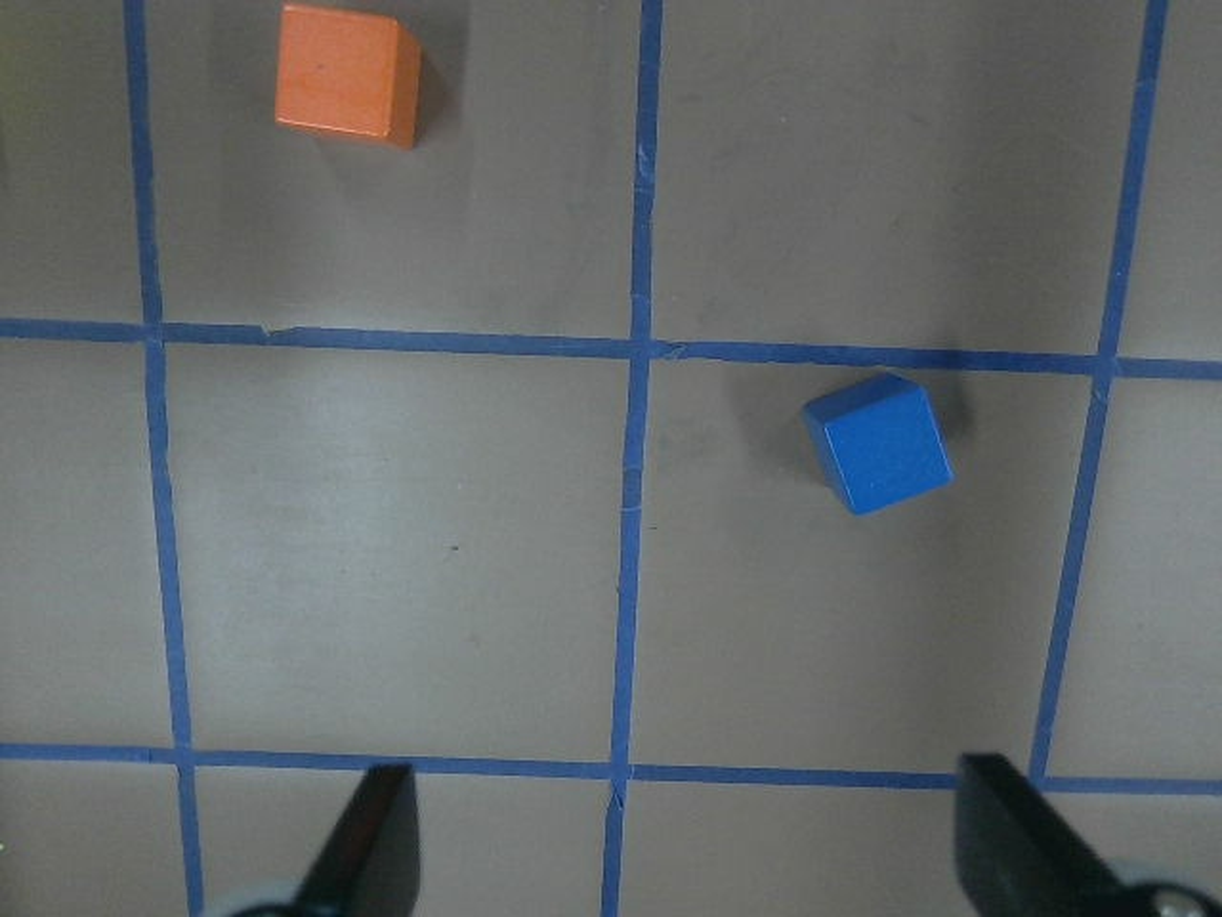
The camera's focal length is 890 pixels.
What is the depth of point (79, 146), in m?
0.427
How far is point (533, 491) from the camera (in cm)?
46.6
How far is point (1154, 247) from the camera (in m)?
0.437
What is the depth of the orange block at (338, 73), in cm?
38.7
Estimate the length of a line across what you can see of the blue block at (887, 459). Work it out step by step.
Actual span ≈ 6.5 cm
Edge pixels: (856, 383), (904, 502)
Apparent span = √((904 - 856)² + (502 - 383)²) = 128 px
